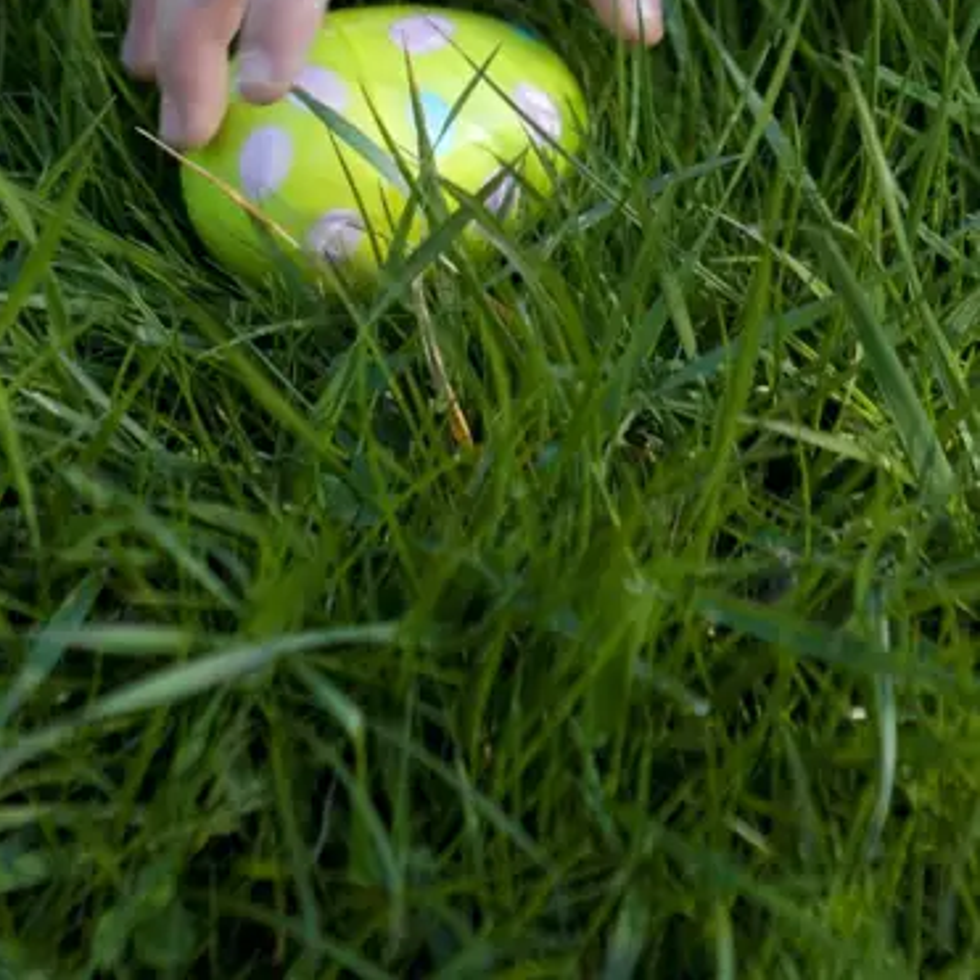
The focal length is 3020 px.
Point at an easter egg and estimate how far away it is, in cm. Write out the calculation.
Position in the image: (384, 141)
Opposite edges: (188, 210), (569, 72)
Size in the image = sqrt((569 - 188)^2 + (210 - 72)^2) = 405 px
Physical size ≈ 6.0 cm
Depth = focal length * physical size / size in the image = 3020 * 6.0 / 405 = 44.7 cm
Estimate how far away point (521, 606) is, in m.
0.383
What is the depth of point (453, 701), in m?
0.393
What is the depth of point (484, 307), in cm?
41.0
